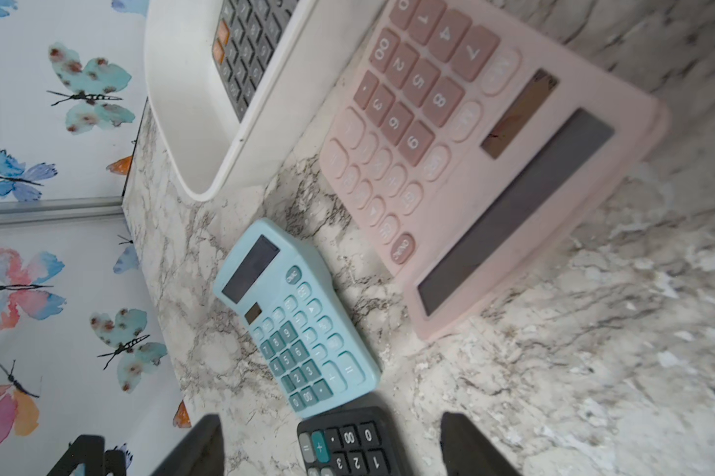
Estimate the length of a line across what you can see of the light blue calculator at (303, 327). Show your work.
True size ≈ 14.4 cm
Opposite edges: (242, 236), (352, 399)
Apparent size = √((352 - 242)² + (399 - 236)²) = 197 px
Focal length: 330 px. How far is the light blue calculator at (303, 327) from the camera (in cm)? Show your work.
Distance from the camera = focal length × true size / apparent size = 330 × 14.4 / 197 = 24.1 cm
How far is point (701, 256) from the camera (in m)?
0.121
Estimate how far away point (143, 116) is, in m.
0.498
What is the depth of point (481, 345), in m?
0.184
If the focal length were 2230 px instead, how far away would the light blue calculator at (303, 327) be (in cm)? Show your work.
Distance from the camera = focal length × true size / apparent size = 2230 × 14.4 / 197 = 163.0 cm
